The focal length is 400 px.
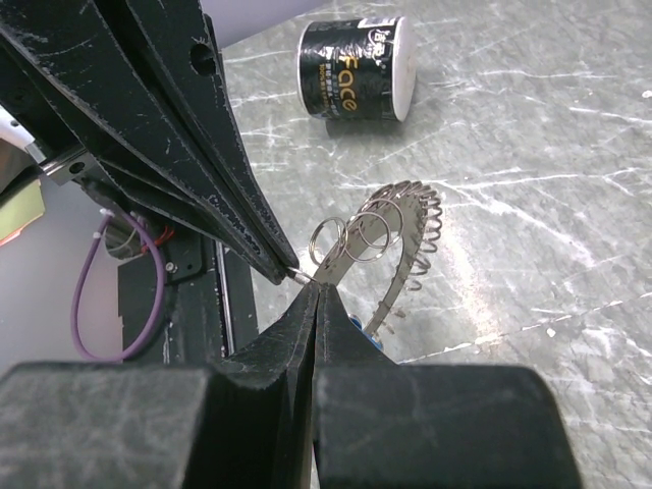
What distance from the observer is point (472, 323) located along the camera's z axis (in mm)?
348

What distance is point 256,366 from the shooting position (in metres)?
0.076

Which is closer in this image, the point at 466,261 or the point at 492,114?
the point at 466,261

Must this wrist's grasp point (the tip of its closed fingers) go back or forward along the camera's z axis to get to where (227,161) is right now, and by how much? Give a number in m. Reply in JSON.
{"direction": "back", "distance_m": 0.021}

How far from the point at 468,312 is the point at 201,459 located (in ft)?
1.144

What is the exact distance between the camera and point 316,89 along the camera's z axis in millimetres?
411

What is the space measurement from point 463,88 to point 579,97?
0.116 metres

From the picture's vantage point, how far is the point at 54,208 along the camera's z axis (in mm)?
555

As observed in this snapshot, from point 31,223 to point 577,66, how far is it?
2.343 feet

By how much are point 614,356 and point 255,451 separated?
35.1 centimetres

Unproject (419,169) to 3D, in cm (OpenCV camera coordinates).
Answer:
(9.0, -7.7, 42.3)

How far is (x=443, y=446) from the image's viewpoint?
1.17 inches

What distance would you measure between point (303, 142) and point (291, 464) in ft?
1.453

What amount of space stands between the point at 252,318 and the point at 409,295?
0.528ft

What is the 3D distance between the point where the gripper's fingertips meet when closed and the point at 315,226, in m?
0.285

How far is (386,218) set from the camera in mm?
185

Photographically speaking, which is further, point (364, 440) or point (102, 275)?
point (102, 275)

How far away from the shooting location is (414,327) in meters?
0.361

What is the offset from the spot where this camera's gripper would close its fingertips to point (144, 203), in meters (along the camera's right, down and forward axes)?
(-0.072, -0.034, 0.013)

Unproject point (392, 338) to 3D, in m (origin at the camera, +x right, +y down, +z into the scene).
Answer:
(0.053, 0.087, 0.362)

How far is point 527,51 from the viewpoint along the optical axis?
443 mm

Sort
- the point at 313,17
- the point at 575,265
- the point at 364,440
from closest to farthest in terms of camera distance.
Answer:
the point at 364,440, the point at 575,265, the point at 313,17

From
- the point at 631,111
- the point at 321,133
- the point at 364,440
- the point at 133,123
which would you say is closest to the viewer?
the point at 364,440

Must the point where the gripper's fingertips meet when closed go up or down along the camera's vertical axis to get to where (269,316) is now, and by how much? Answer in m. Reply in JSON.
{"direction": "down", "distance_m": 0.056}

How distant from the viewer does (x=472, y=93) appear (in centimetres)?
44.1

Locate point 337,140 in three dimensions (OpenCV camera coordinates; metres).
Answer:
(0.005, -0.120, 0.468)

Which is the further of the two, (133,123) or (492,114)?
(492,114)
